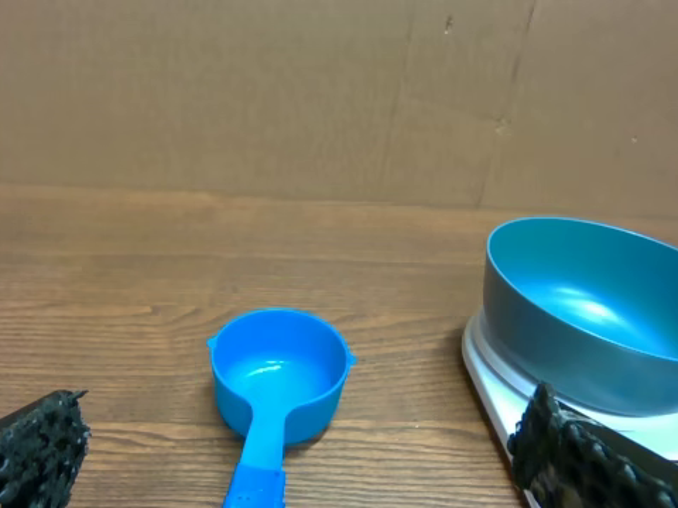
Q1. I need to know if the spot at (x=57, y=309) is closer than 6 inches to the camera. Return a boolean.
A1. false

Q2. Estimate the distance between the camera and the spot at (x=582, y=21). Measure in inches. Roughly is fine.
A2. 22 inches

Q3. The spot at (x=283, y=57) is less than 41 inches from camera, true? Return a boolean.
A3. true

